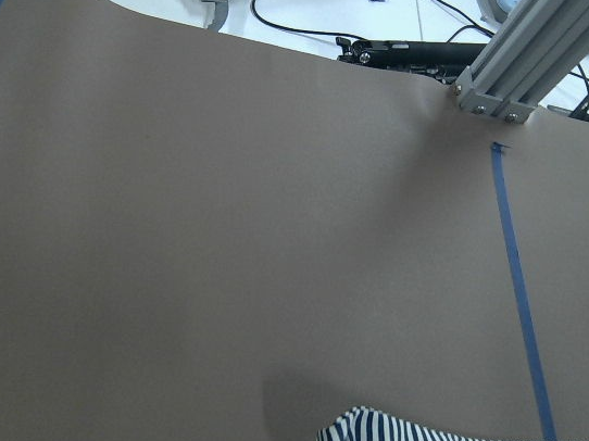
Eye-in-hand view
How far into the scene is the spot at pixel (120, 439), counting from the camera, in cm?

around 25.8 centimetres

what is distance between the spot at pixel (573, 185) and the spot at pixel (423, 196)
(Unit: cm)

around 15.5 centimetres

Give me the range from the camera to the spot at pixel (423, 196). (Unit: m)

around 0.385 metres

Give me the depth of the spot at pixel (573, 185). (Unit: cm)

around 43.5 centimetres

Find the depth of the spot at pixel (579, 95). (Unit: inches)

around 26.1 inches

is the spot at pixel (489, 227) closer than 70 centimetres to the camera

yes

